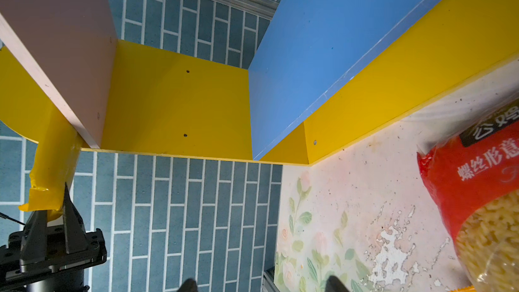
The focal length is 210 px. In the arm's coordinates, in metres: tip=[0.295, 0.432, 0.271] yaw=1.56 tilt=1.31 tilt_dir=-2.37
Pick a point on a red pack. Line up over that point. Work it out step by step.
Red pack: at (500, 155)
Where the gripper would land: (497, 264)
Error right in the image ≈ 0.019 m
Error up in the image ≈ 0.075 m
Image right, in the arm's axes = (cos(yaw), sin(yaw)) = (cos(1.56), sin(1.56)) = (0.011, 1.000)
Image up, in the arm's axes = (-sin(yaw), cos(yaw)) = (-1.000, 0.011)
Move = error right × image right + error up × image up = 0.019 × (0.011, 1.000) + 0.075 × (-1.000, 0.011) = (-0.075, 0.020) m
Target = tip + move = (0.295, 0.432) + (-0.075, 0.020) = (0.220, 0.452) m
Length of the move = √((-0.075)² + 0.020²) = 0.078 m
Already lined up (within 0.02 m)? 0.078 ≥ 0.02, so no
